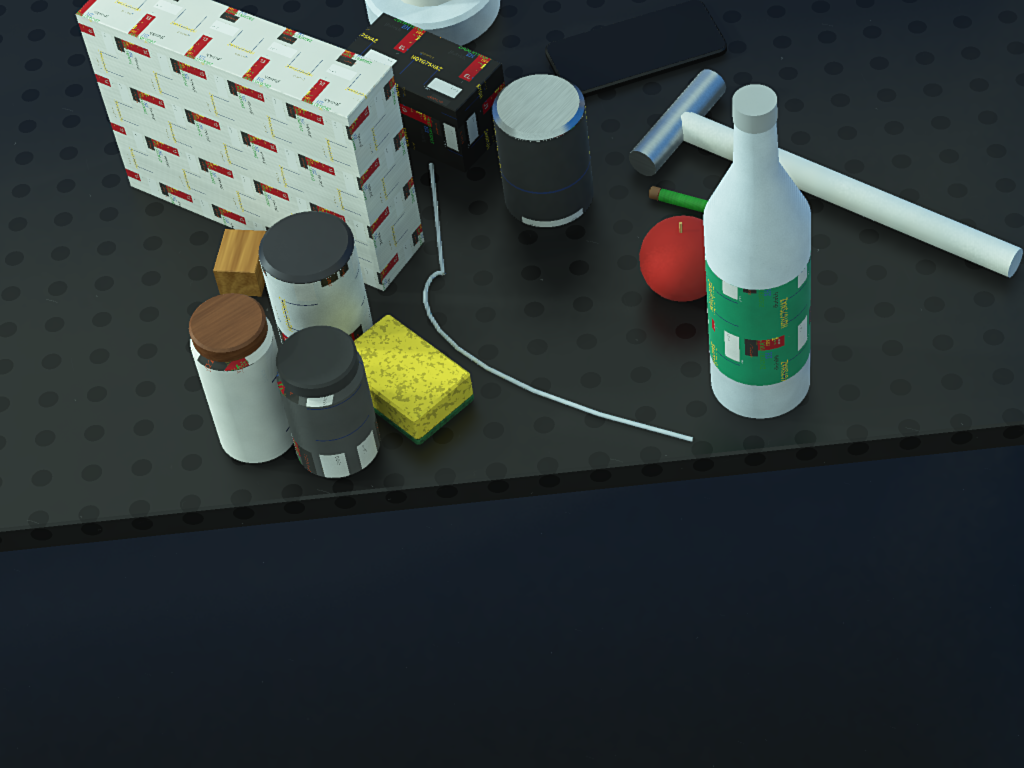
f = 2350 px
What distance separates the can located at (543,150) from the camera?
1. 0.77 meters
2. 1.20 meters
3. 0.50 meters
4. 1.86 meters

4.

Need to know the nearer one: pixel (313,23) or the box located at (255,122).
1. the box located at (255,122)
2. pixel (313,23)

1.

I'd like the distance from the camera to the bottle located at (758,270).
1. 1.66 meters
2. 0.47 meters
3. 0.88 meters

1.

If you measured straight from the can located at (543,150) to the box located at (255,122) with a ruler, what would you get?
1. 0.13 meters
2. 0.41 meters
3. 0.23 meters

3.

What distance is the sponge located at (411,380) from the camera at?
1. 1.80 meters
2. 4.76 meters
3. 7.73 meters
4. 2.93 meters

1.

